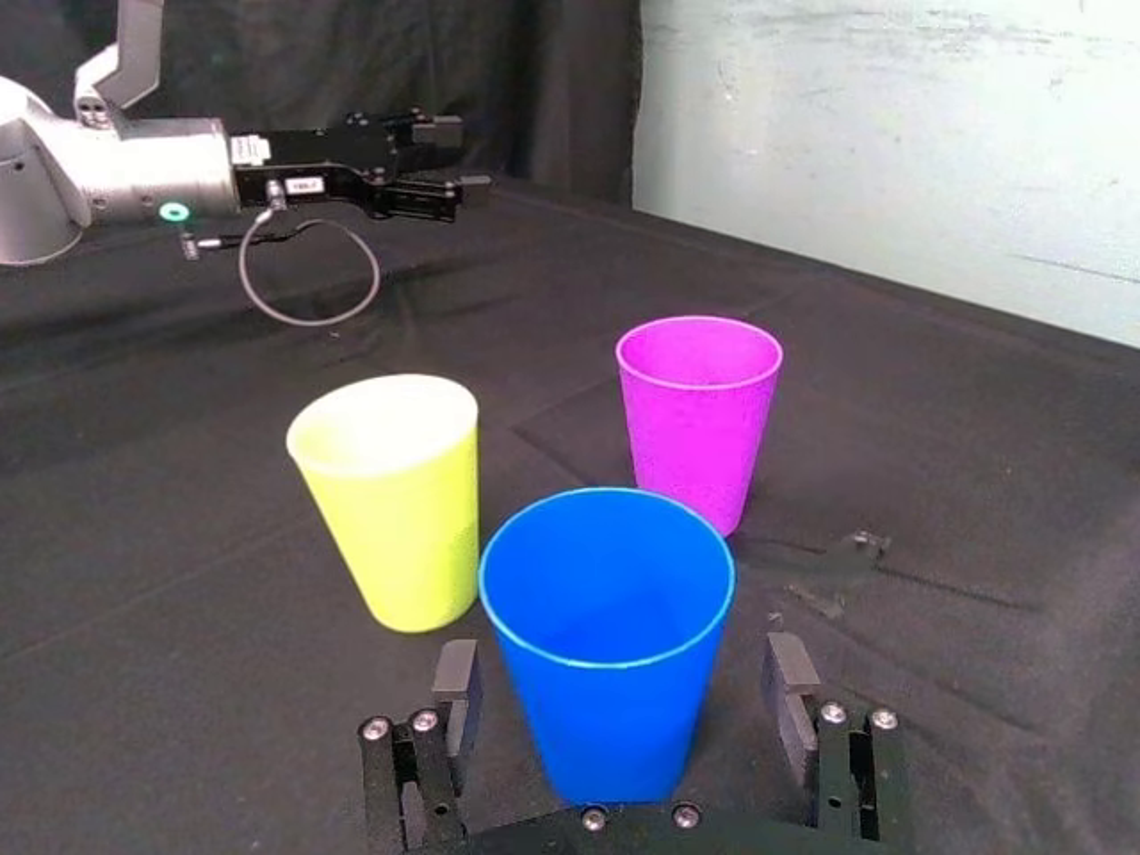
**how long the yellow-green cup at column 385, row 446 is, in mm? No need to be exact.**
94 millimetres.

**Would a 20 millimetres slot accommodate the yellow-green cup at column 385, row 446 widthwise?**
Nope.

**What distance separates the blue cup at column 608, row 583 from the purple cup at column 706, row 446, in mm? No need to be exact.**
74 millimetres.

